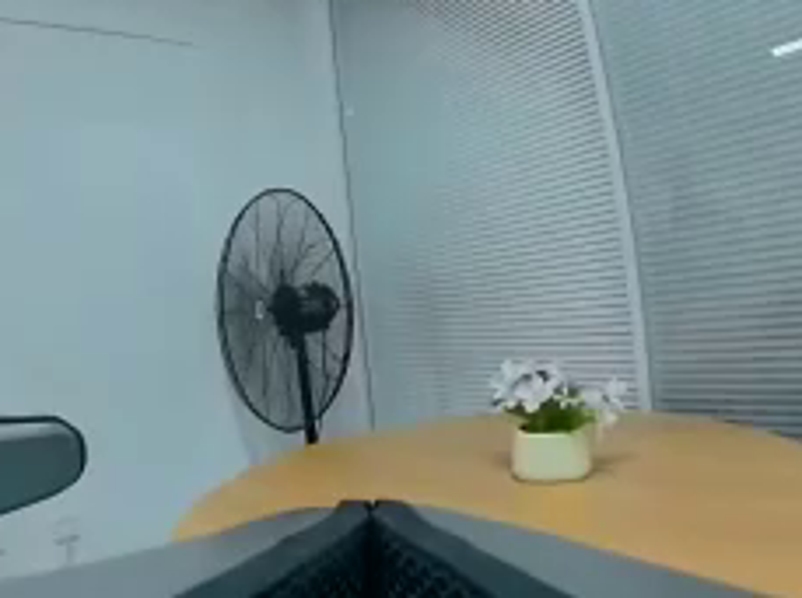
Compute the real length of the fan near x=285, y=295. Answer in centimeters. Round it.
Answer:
Approx. 78 cm
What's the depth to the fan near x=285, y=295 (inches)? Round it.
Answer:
Approx. 65 in
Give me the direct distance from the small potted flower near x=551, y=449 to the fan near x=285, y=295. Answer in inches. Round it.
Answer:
Approx. 42 in
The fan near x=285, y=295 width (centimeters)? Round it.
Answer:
Approx. 41 cm
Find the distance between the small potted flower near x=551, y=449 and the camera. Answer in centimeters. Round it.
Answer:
Approx. 75 cm
